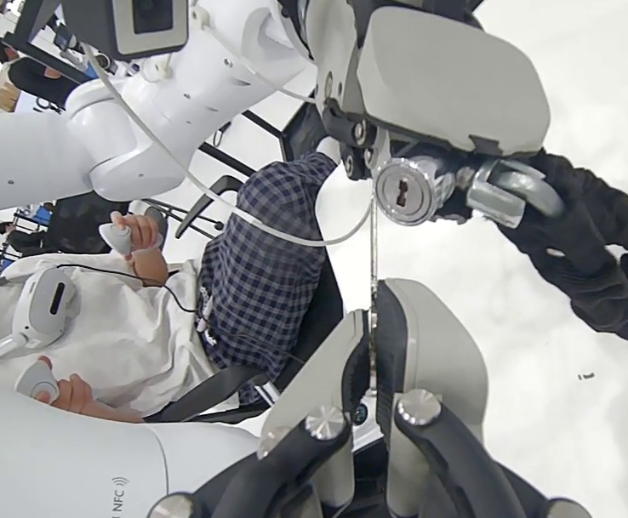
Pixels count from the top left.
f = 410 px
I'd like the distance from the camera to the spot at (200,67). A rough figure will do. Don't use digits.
thirty-four centimetres

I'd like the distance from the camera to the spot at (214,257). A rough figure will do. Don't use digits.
ninety-nine centimetres

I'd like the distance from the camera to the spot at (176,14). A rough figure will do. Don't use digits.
seventeen centimetres

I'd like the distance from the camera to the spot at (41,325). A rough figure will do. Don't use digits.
eighty-three centimetres

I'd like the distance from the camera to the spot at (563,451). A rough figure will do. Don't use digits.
twenty-eight centimetres

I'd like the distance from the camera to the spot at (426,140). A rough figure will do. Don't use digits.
eleven centimetres

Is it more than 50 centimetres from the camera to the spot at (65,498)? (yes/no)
no

